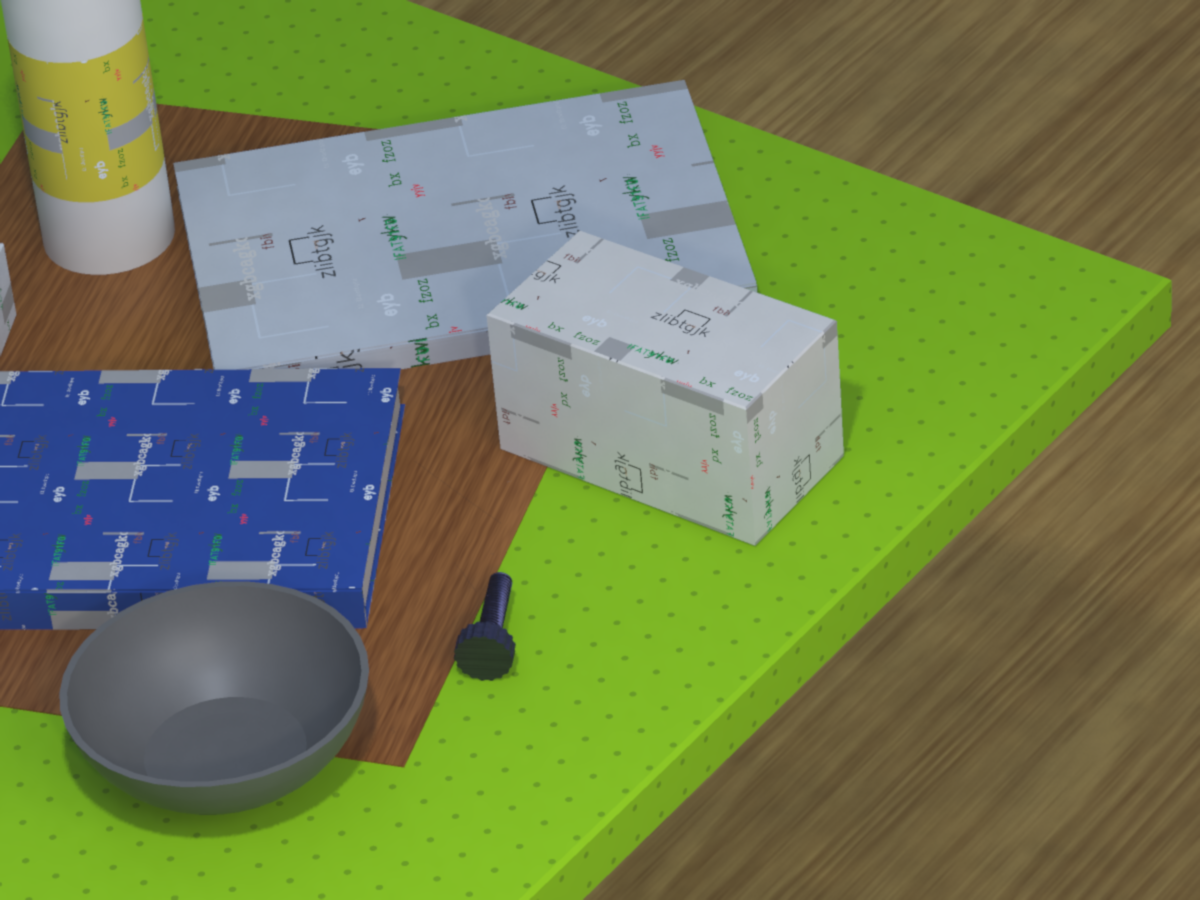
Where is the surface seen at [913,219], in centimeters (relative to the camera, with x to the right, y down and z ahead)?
(14.0, -10.3, 222.0)

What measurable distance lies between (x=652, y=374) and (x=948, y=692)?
1.088 metres

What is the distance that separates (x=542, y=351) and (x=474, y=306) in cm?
11.7

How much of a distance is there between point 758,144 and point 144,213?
0.284 metres

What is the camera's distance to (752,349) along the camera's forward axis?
2.033m

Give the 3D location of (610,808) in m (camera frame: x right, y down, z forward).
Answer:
(0.004, 0.140, 1.931)

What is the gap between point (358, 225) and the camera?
2.221 meters

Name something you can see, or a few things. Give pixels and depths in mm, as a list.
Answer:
- book [440, 225]: 2217 mm
- bowl [216, 695]: 1991 mm

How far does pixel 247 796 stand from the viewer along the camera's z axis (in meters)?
1.905

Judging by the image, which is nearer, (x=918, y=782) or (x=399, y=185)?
(x=399, y=185)

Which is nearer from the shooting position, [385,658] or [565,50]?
[385,658]

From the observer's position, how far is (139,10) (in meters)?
2.174

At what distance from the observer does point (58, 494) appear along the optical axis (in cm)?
207.5

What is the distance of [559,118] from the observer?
2.276m

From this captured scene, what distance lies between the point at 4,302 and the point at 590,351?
0.985ft

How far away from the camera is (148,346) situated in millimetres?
2185

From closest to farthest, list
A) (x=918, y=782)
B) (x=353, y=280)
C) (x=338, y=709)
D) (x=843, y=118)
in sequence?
(x=338, y=709)
(x=353, y=280)
(x=918, y=782)
(x=843, y=118)

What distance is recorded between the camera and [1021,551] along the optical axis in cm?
318.1
